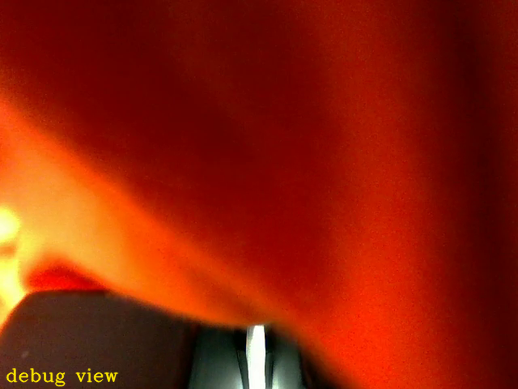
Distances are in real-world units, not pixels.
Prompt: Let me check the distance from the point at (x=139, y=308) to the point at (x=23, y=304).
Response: 1.2 cm

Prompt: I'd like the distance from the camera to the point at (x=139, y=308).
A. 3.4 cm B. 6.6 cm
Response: A.

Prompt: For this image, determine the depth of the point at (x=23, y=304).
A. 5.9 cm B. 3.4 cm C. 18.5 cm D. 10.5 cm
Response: B.

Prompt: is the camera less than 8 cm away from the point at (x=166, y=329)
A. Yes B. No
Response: A.

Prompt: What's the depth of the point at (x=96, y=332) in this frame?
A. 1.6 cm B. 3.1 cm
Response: B.

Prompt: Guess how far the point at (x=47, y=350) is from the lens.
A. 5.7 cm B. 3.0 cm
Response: B.

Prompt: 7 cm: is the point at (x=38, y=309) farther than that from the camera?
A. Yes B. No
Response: B.

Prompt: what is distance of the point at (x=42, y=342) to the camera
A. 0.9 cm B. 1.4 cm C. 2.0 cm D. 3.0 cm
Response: D.

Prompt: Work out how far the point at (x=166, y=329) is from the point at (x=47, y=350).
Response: 1.4 cm

